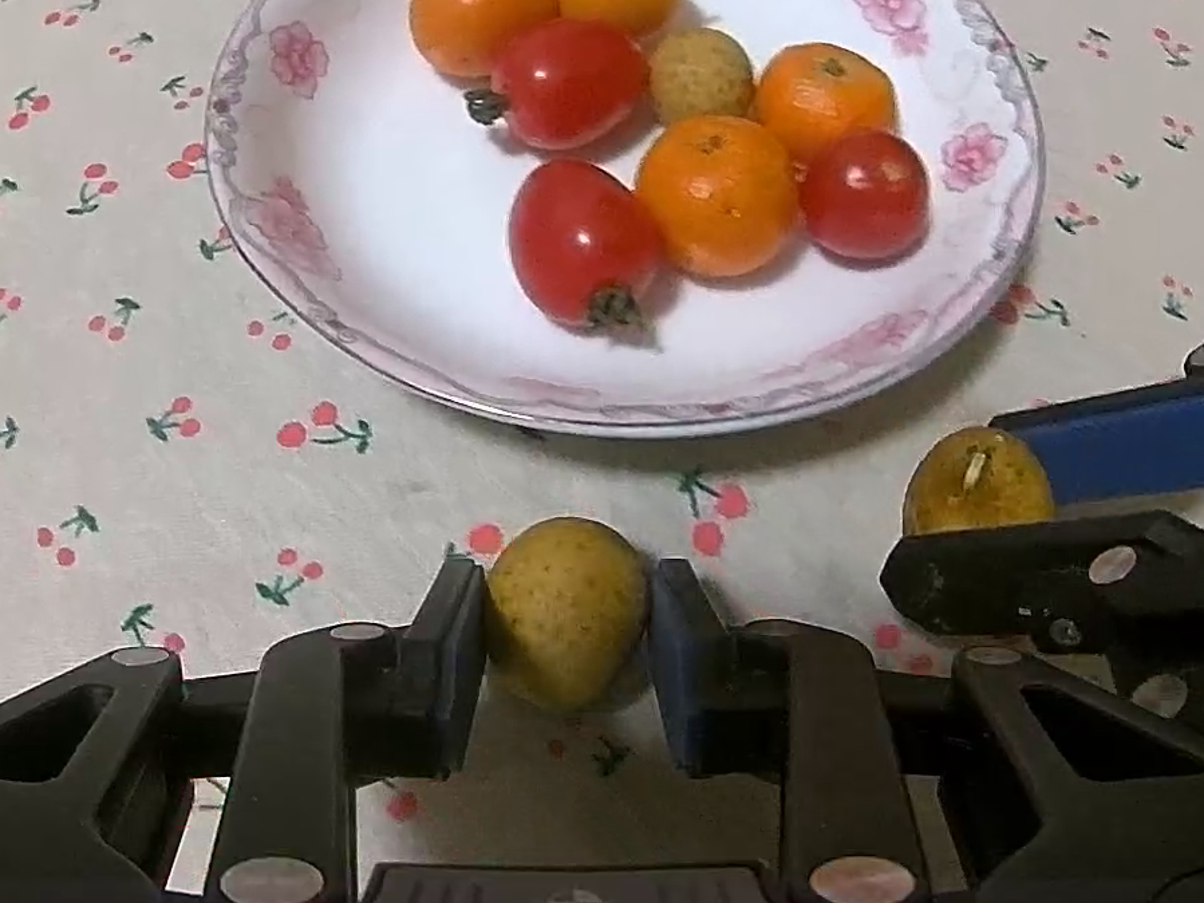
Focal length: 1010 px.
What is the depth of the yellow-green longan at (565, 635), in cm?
15.9
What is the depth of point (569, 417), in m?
0.163
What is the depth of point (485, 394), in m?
0.168
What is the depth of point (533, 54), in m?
0.216
